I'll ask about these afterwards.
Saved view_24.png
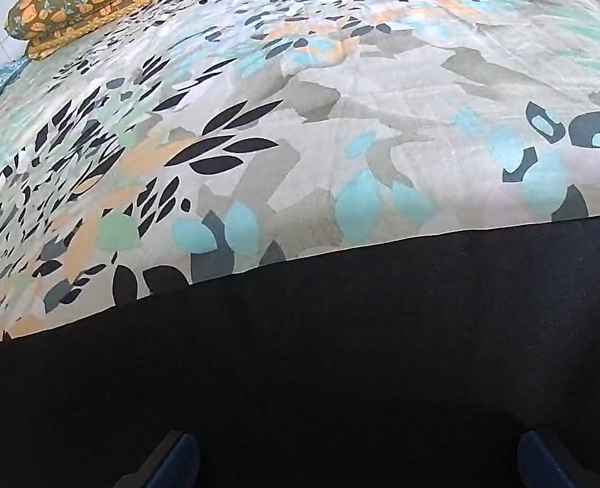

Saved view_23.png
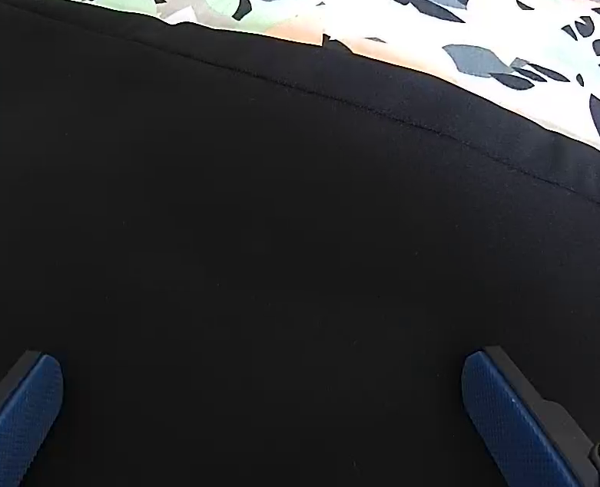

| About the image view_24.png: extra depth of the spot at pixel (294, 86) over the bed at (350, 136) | 6.0 centimeters |
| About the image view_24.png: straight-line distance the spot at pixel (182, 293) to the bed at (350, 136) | 11.7 centimeters |
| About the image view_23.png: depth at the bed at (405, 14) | 17.1 centimeters |
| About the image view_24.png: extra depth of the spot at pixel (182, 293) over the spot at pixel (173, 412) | 2.5 centimeters |
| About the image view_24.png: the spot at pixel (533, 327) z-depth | 10.1 centimeters |
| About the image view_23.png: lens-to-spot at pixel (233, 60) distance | 14.9 centimeters |
